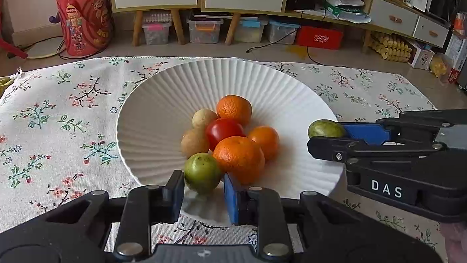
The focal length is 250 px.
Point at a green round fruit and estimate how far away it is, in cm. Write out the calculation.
Location: (203, 173)
Edges: (188, 159), (215, 187)
Size in pixels = sqrt((215 - 188)^2 + (187 - 159)^2) = 39 px
Real size: about 2.5 cm
Depth = focal length * real size / size in pixels = 250 * 2.5 / 39 = 16.0 cm
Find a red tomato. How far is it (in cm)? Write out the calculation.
Location: (219, 130)
Edges: (207, 137), (239, 124)
Size in pixels = sqrt((239 - 207)^2 + (137 - 124)^2) = 35 px
Real size: about 3.1 cm
Depth = focal length * real size / size in pixels = 250 * 3.1 / 35 = 22.1 cm
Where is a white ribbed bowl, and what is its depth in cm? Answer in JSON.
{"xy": [156, 113], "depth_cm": 24.0}
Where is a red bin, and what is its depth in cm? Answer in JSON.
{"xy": [84, 12], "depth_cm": 93.5}
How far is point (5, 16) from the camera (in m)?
1.06
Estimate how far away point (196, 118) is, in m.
0.24
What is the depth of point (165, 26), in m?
1.08
